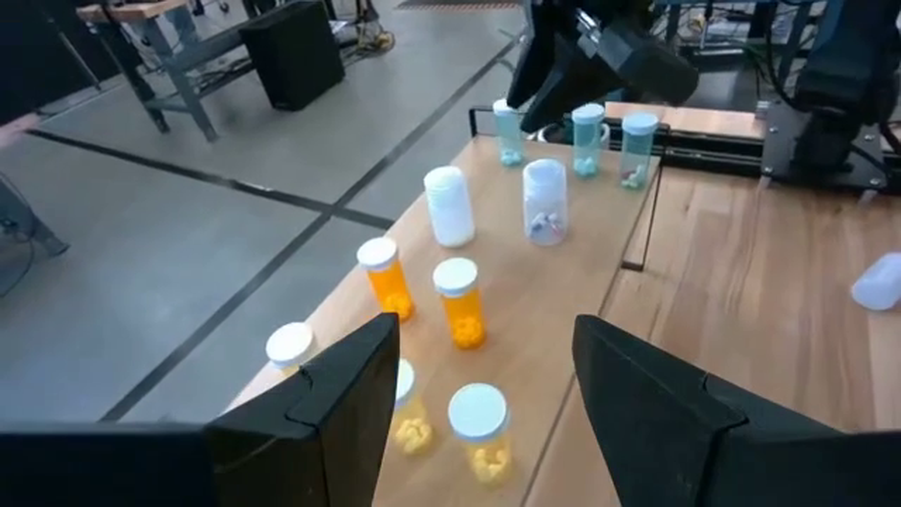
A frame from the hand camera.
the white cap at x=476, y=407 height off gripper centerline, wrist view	down by 7.6 cm
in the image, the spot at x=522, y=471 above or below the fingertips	below
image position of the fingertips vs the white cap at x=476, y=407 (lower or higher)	higher
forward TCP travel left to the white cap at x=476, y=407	7.1 cm
